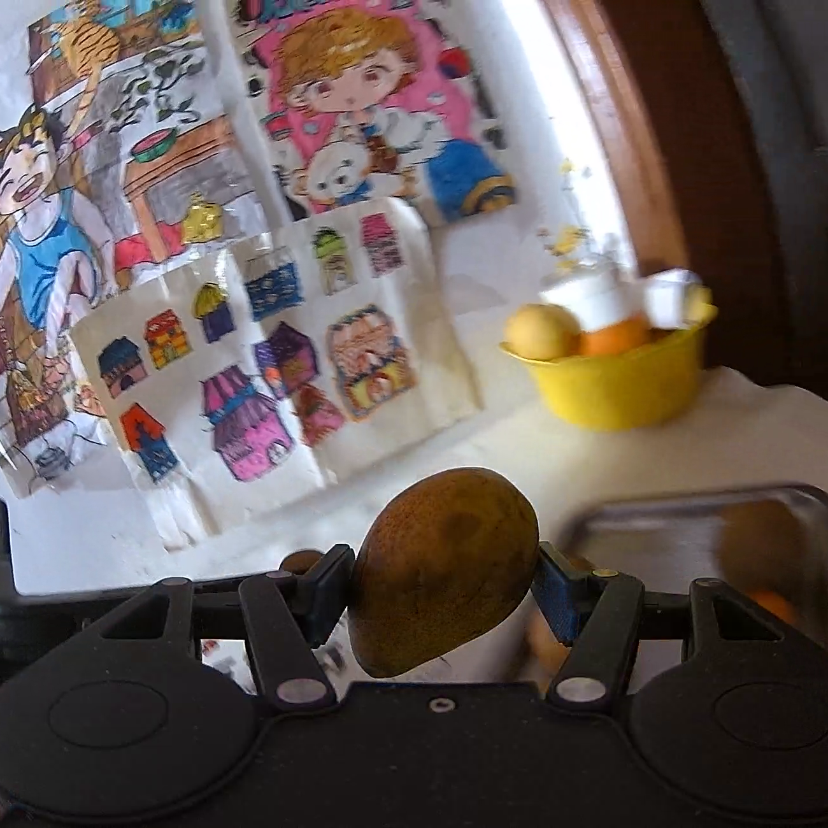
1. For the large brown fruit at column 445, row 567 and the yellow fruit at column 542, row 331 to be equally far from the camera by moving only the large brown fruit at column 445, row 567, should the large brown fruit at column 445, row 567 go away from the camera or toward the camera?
away from the camera
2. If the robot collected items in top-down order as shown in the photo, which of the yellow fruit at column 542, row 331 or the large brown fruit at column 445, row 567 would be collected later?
the large brown fruit
